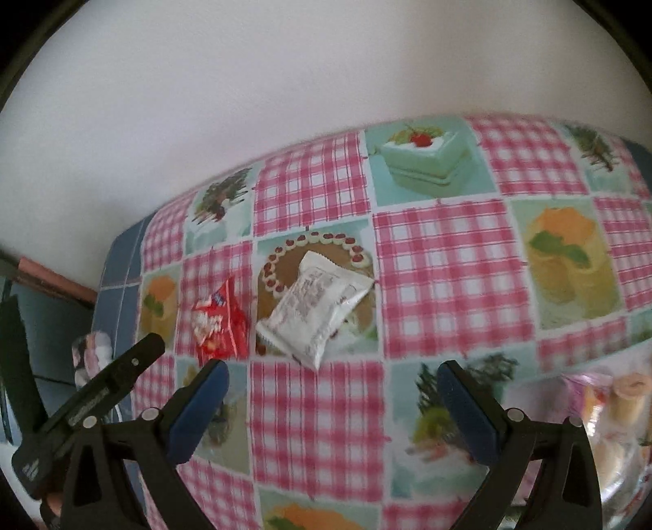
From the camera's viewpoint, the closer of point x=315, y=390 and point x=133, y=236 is point x=315, y=390.
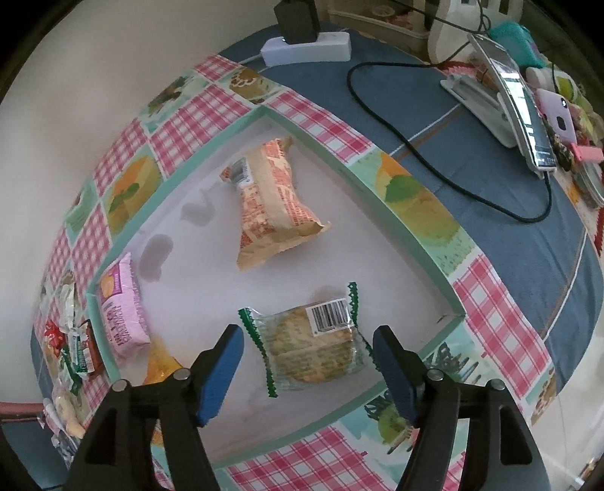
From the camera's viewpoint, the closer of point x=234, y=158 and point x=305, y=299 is point x=305, y=299.
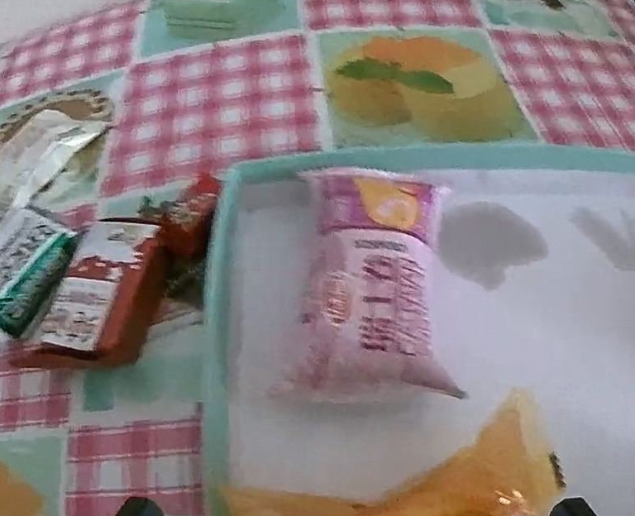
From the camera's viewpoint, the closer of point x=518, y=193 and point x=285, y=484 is point x=285, y=484.
